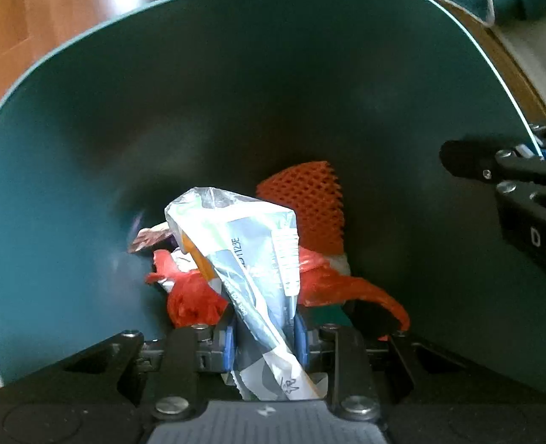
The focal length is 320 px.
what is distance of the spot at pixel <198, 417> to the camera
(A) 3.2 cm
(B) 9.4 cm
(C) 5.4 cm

C

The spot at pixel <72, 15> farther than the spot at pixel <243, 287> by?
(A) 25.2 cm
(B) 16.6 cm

A

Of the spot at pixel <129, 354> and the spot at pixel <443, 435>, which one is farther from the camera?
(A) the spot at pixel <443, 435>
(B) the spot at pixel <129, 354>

B

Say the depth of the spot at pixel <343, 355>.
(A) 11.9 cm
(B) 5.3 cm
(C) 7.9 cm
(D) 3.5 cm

C

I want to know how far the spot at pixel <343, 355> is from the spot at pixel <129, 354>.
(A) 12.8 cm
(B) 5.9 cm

B

